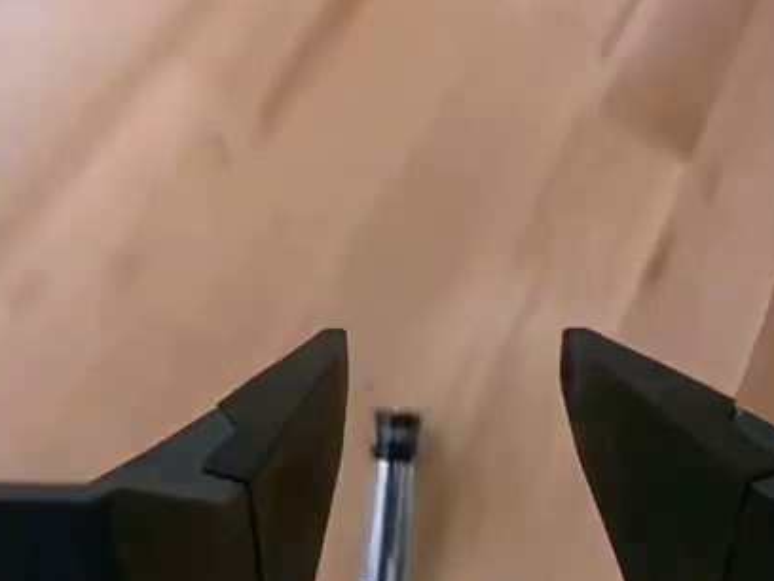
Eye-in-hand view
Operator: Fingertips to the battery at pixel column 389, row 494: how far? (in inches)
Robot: 3.4 in
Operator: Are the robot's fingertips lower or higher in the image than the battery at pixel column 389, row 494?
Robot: higher
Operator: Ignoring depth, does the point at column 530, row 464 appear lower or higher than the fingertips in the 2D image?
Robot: lower
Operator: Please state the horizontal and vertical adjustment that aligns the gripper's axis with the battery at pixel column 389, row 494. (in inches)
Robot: 0.6 in to the left, 2.8 in down
